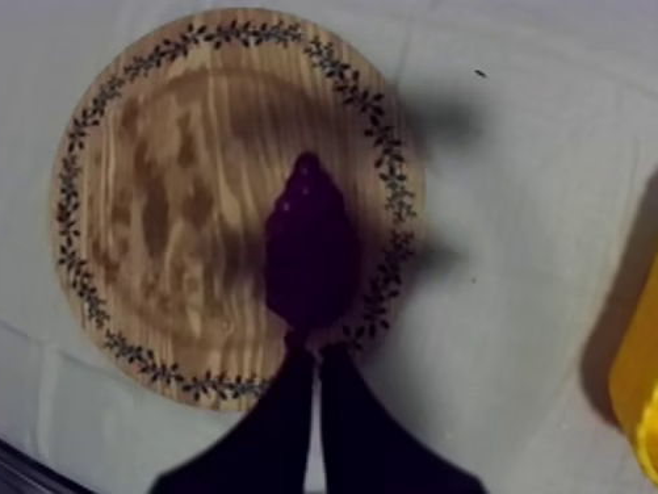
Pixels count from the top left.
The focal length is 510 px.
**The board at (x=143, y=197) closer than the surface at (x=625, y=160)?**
nope

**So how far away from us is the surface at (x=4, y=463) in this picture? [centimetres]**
It's 42.3 cm away.

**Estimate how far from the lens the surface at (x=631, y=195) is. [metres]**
Its depth is about 0.337 m.

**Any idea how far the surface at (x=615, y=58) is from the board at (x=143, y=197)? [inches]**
Best guess: 15.3 in.

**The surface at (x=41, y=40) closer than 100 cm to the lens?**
yep

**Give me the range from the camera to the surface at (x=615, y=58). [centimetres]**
Approximately 33.4 cm.

